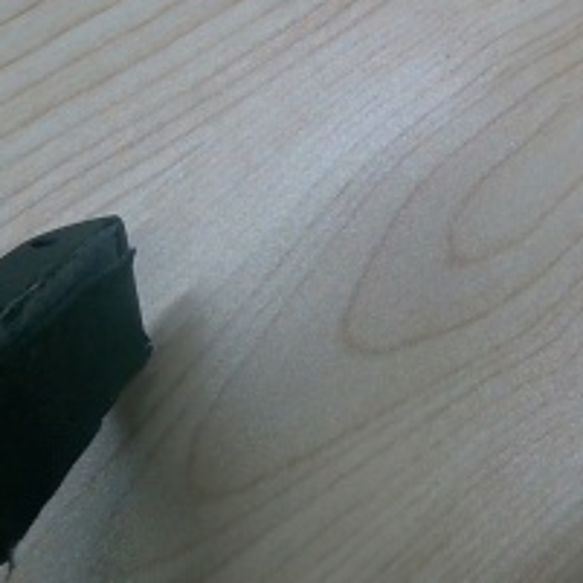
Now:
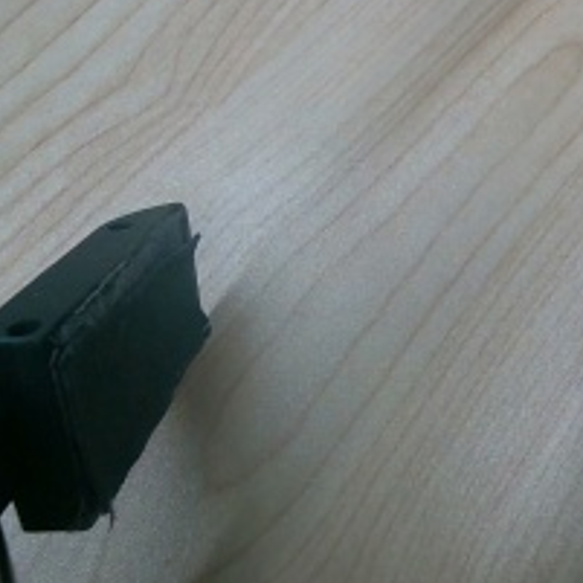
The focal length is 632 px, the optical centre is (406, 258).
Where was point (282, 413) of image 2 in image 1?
[521, 214]
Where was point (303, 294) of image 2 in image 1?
[546, 119]
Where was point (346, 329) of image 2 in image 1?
out of view
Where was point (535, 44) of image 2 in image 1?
out of view
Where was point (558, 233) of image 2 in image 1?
out of view
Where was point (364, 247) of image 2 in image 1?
out of view
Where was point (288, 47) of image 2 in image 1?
out of view
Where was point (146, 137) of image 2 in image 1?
out of view
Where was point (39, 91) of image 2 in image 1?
out of view
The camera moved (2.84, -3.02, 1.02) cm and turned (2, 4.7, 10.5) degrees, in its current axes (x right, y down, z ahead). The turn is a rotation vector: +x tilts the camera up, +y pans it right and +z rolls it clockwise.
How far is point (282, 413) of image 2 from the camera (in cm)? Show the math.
Match in image 1: (521, 214)
Lens distortion: small
Corrected for the turn = (521, 214) rotated by (-2, -4.7, -10.5) degrees = (460, 221)
Shift in y = 221 - 413 = -192 px
Pixels from centre = 221 - 258 = -37 px
Depth = (focal length × move down - pixels from centre × move ahead) / shift = (632 × (-3.02) - (-37) × 1.02) / (-192) = (-1908.64 - (-37.74)) / (-192) = -1870.9 / (-192) = 9.7 cm
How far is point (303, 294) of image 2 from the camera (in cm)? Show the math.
Match in image 1: (546, 119)
Lens distortion: small
Corrected for the turn = (546, 119) rotated by (-2, -4.7, -10.5) degrees = (467, 126)
Shift in y = 126 - 294 = -168 px
Pixels from centre = 126 - 258 = -132 px
Depth = (focal length × move down - pixels from centre × move ahead) / shift = (632 × (-3.02) - (-132) × 1.02) / (-168) = (-1908.64 - (-134.64)) / (-168) = -1774 / (-168) = 10.6 cm
